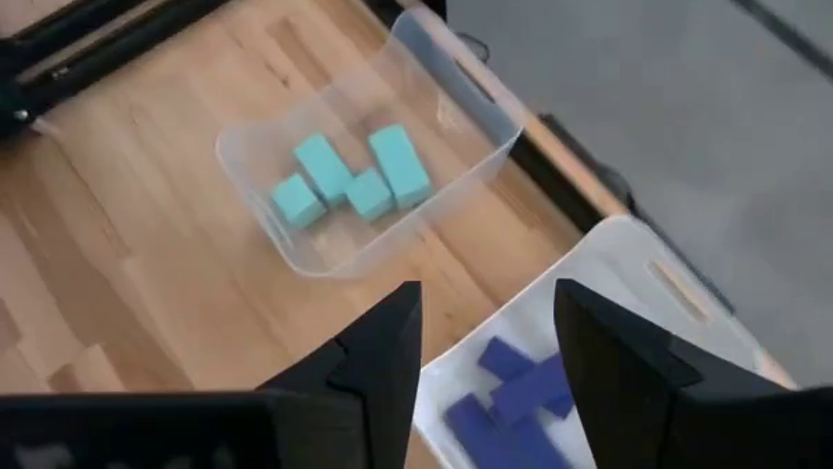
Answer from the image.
For alignment with the purple block at (527, 392), how should the TCP move sideways and vertically in the tool frame? A rough figure will do.
right by 5 cm, down by 18 cm
Checking alignment with the small solid teal block at (389, 141): does the arm go left or right?
left
